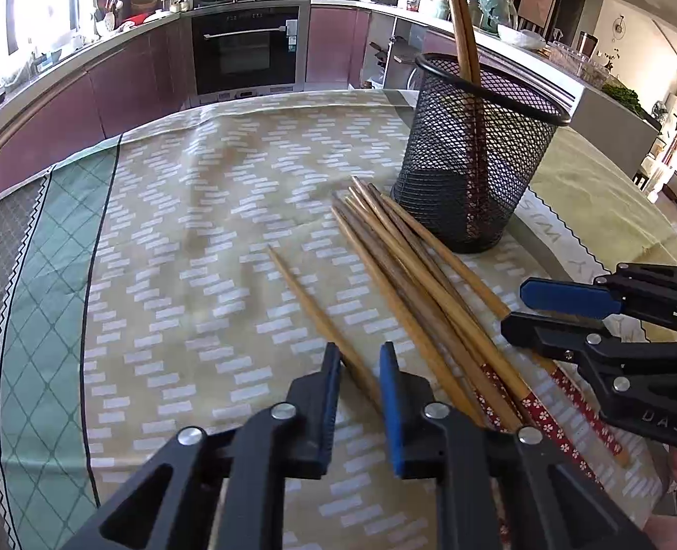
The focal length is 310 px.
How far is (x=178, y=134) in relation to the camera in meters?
0.221

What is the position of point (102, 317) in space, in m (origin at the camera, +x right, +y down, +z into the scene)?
(-0.126, 0.022, 0.128)

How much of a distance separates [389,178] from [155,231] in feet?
0.533

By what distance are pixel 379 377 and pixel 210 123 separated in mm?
239

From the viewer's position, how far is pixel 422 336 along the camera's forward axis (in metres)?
0.136

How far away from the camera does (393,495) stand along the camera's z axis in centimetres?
9.5

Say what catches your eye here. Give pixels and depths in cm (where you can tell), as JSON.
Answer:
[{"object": "black mesh cup", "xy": [476, 166]}, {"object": "patterned tablecloth", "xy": [181, 251], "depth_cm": 15.8}]

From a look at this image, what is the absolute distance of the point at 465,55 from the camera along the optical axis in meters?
0.140

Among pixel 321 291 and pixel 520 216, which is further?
pixel 520 216

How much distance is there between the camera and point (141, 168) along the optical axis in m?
0.199

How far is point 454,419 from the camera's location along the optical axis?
7.1 centimetres

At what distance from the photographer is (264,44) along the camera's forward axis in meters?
1.677

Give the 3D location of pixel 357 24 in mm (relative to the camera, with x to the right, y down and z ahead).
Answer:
(100, -1765, 1647)

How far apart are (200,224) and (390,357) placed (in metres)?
0.133

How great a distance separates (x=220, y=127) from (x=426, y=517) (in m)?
0.289

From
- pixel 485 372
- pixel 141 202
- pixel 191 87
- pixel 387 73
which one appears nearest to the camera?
pixel 485 372

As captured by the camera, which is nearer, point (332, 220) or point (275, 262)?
point (275, 262)

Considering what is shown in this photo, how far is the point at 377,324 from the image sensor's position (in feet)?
0.465
